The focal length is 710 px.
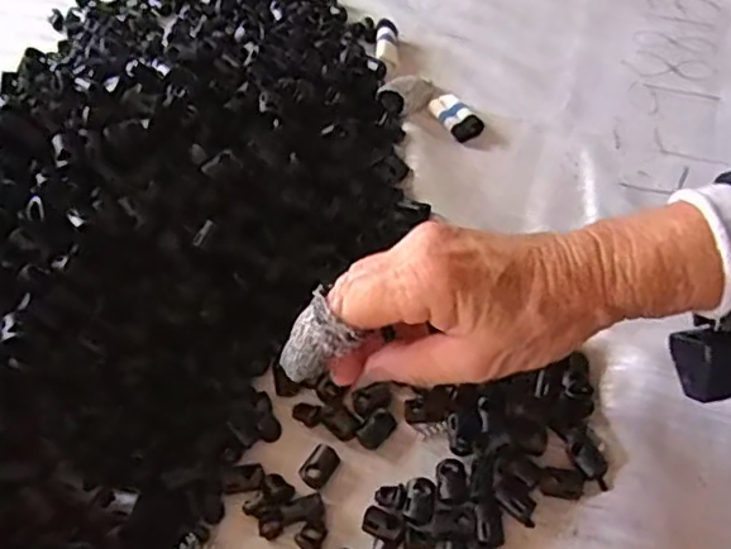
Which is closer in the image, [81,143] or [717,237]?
[717,237]

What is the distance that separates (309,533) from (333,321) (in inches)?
4.28

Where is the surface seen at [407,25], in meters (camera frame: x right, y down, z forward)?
(0.035, -0.198, 0.565)

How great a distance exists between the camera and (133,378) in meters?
0.345

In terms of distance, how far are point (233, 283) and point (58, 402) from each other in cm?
9.9

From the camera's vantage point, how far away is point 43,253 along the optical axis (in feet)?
1.125

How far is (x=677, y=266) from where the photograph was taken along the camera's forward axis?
26.6 centimetres

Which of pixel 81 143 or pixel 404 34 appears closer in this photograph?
pixel 81 143

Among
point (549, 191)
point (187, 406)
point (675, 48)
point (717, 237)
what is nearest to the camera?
point (717, 237)

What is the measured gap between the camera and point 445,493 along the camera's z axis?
32.6 centimetres

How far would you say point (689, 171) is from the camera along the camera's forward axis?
0.429 m

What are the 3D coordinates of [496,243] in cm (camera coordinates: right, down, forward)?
(5.4, -1.2, 28.4)

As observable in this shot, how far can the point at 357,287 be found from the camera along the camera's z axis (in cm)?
28.3

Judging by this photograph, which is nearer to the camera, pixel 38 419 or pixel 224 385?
pixel 38 419

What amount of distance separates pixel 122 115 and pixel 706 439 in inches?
13.48

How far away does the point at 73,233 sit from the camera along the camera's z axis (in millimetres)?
348

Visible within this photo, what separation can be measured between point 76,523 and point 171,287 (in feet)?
0.381

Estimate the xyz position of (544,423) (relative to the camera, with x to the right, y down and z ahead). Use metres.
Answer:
(0.090, 0.074, 0.348)

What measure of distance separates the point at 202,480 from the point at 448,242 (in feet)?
0.539

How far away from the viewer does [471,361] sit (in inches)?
11.08

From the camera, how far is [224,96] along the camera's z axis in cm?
42.4

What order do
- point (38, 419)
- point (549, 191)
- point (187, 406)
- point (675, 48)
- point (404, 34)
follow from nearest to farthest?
point (38, 419), point (187, 406), point (549, 191), point (675, 48), point (404, 34)

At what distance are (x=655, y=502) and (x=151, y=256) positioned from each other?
0.886 feet
